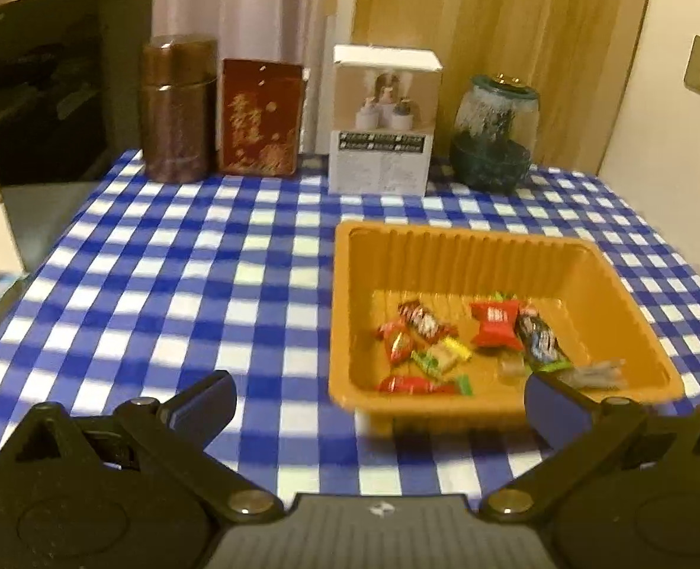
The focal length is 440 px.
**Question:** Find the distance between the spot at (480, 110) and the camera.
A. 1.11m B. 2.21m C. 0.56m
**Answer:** C

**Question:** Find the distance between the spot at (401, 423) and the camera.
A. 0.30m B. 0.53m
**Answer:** A

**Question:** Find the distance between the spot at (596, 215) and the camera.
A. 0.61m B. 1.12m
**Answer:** A

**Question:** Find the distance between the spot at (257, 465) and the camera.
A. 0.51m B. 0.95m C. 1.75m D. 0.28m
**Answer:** D

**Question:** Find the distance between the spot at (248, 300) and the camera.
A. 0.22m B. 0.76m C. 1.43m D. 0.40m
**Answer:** D

